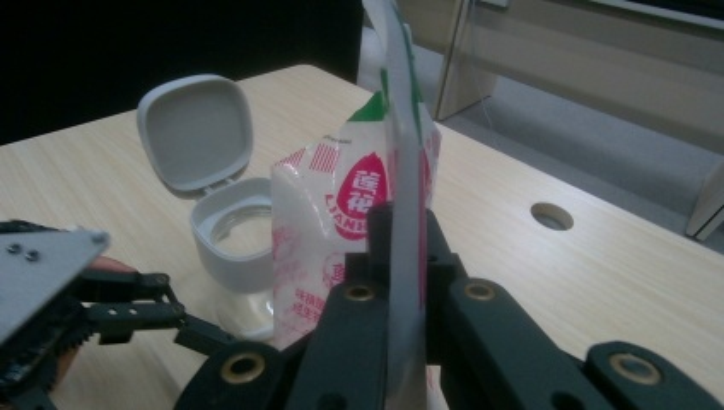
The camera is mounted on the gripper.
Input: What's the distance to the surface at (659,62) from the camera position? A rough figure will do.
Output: 125 centimeters
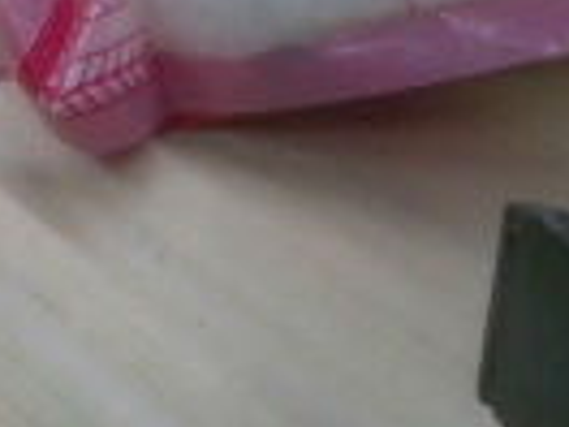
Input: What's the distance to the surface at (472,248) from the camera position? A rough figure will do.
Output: 15 centimeters
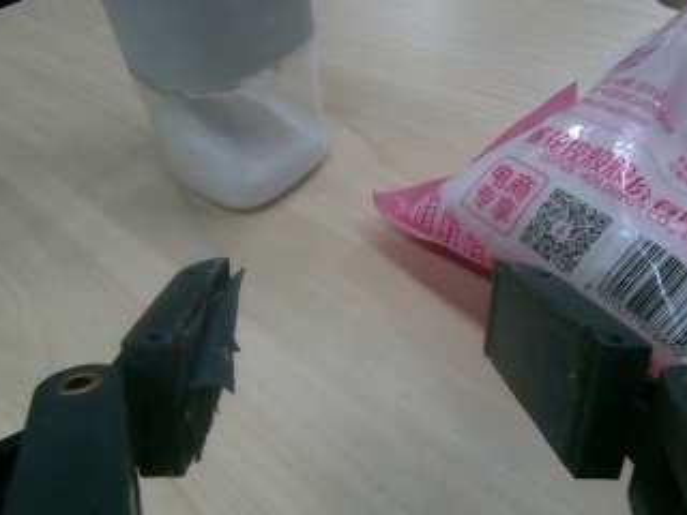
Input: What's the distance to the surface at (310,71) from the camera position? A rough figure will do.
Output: 21 centimeters
